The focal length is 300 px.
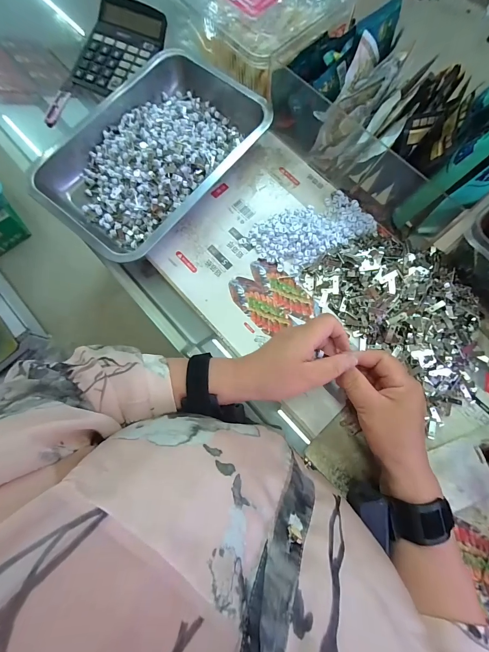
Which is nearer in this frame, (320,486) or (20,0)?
(320,486)

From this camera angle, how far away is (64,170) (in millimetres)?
410

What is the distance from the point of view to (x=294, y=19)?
403 mm

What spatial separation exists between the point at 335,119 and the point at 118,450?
421mm

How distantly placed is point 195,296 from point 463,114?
0.351m

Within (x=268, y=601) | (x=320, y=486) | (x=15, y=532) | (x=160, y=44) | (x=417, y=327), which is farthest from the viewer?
(x=160, y=44)

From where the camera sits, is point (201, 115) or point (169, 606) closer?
point (169, 606)

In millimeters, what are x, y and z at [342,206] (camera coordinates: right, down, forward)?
(137, -166, 412)

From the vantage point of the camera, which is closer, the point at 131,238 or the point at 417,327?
the point at 417,327

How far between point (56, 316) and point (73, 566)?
1698 mm

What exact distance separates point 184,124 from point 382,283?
33.6 centimetres

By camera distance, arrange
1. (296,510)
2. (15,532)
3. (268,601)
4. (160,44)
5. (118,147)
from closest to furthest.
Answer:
(15,532) < (268,601) < (296,510) < (118,147) < (160,44)

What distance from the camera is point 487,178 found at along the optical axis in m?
0.291

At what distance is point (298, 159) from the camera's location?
43.8 cm

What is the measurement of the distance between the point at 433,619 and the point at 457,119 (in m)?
0.465

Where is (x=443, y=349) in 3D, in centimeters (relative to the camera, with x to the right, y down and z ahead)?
(23.0, 2.7, 34.2)

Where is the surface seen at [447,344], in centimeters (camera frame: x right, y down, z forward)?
(23.6, 2.1, 34.3)

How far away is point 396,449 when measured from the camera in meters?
0.277

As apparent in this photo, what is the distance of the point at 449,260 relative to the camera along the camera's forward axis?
1.251 ft

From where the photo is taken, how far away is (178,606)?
14.6 centimetres

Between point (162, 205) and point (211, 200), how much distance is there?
0.237ft

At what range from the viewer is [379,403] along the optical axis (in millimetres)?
286

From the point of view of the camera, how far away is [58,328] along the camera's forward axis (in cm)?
156.7
